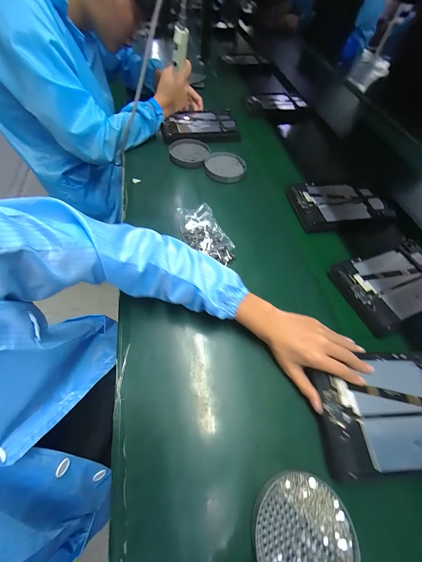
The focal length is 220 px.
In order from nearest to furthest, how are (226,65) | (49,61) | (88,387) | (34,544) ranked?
(34,544), (88,387), (49,61), (226,65)

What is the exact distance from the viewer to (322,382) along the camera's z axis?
31.4cm

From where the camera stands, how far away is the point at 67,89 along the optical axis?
504 mm

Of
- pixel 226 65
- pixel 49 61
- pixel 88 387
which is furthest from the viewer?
pixel 226 65

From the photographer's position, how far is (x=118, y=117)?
1.982ft

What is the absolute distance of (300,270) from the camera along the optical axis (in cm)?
56.9

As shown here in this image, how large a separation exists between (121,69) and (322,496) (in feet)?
4.092

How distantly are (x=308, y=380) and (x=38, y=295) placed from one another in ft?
1.230

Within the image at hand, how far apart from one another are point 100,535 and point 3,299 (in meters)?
1.085

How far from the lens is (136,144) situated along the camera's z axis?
653 mm

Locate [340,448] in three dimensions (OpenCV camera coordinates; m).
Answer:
(0.165, 0.213, 0.279)

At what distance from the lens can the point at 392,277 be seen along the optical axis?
451 mm

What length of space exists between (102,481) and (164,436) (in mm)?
194

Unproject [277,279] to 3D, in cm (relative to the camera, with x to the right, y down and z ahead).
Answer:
(17.8, -0.5, 58.8)

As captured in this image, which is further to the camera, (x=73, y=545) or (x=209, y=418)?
(x=73, y=545)

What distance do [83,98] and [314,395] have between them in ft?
2.569

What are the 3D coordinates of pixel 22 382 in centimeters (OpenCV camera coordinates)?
(-19.7, 10.7, 22.9)

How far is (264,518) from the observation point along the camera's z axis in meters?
0.252

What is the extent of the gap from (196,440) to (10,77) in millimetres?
837

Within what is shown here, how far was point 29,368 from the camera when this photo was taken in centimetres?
23.1

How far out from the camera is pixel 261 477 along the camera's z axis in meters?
0.275

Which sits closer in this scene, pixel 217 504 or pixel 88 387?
pixel 217 504

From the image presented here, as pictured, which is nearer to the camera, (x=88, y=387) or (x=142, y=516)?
(x=142, y=516)
